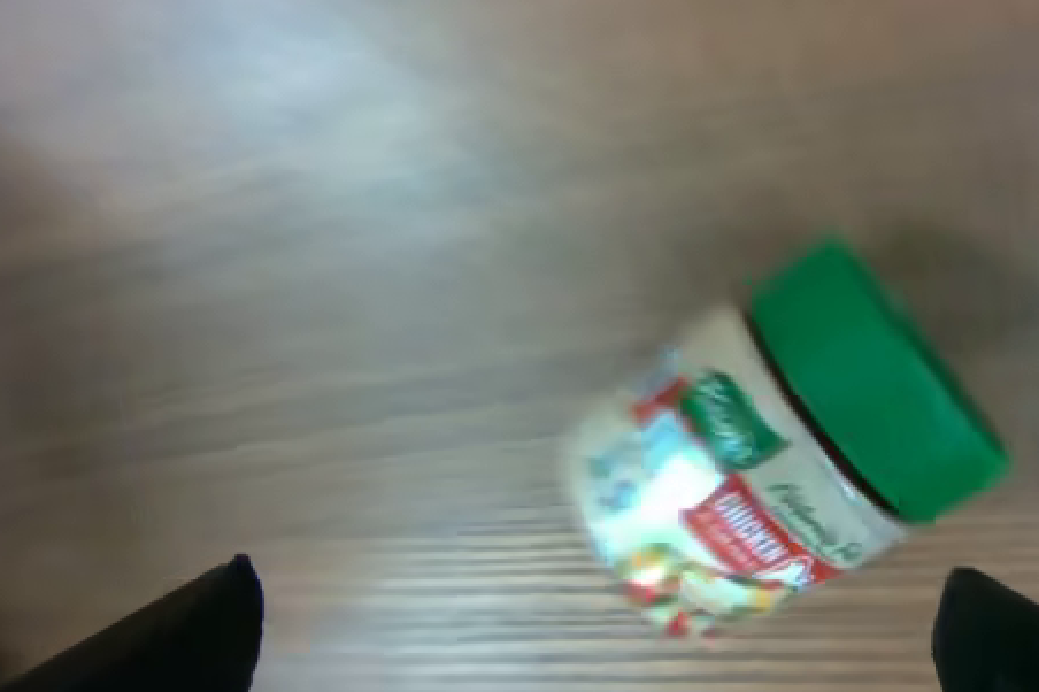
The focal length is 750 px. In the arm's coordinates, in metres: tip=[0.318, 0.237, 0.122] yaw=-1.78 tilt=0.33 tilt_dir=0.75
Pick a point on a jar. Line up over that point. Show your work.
Jar: at (796, 442)
Spot straight below the gripper: (677, 435)
Error right in the picture ≈ 0.023 m
Error up in the picture ≈ 0.001 m
Picture right, in the arm's axes = (cos(yaw), sin(yaw)) = (cos(-1.78), sin(-1.78)) = (-0.208, -0.978)
Picture up, in the arm's axes = (-sin(yaw), cos(yaw)) = (0.978, -0.208)
Move = error right × picture right + error up × picture up = 0.023 × (-0.208, -0.978) + 0.001 × (0.978, -0.208) = (-0.004, -0.023) m
Goal = tip + move = (0.318, 0.237) + (-0.004, -0.023) = (0.314, 0.214) m
Distance to move = √((-0.004)² + (-0.023)²) = 0.023 m
Lined up before moving (within 0.02 m)? 0.023 ≥ 0.02, so no
